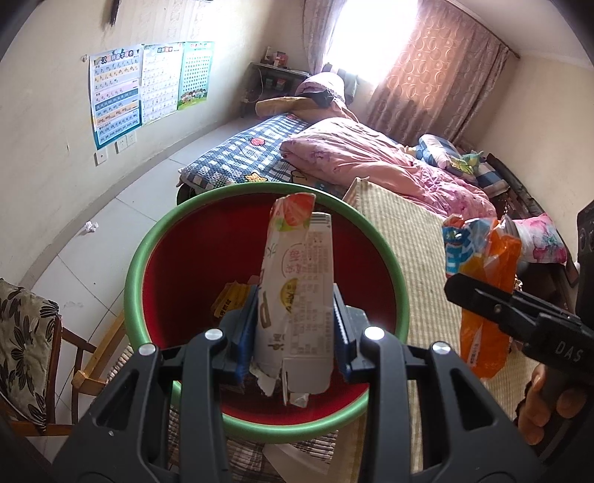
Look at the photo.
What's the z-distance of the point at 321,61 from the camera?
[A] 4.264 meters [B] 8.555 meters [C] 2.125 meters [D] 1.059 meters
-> [C]
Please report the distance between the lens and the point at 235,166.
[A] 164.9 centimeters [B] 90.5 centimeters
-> [B]
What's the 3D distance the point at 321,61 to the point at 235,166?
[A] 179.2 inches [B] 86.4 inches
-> [B]
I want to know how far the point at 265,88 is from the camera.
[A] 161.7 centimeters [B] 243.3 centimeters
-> [B]
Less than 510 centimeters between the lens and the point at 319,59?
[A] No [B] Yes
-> [B]
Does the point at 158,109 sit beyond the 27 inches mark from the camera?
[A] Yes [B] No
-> [A]
